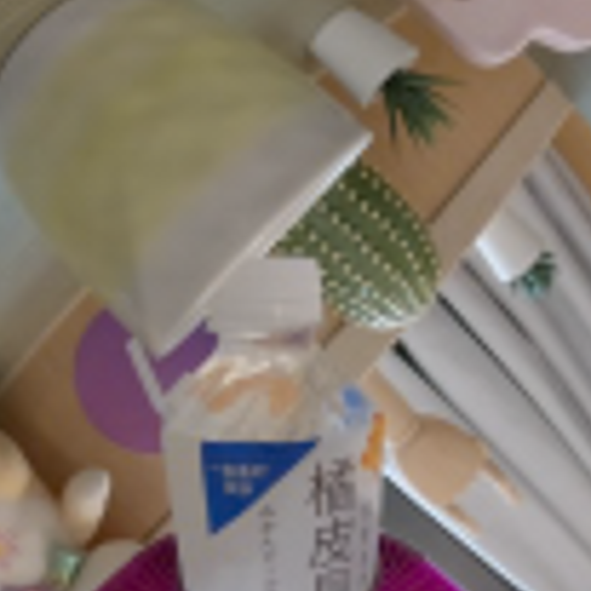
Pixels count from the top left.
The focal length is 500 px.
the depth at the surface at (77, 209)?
110 mm

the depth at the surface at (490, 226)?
445 mm

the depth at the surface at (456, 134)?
433 mm

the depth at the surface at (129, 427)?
342 mm

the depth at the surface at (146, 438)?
343 mm

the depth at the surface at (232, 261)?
104 mm

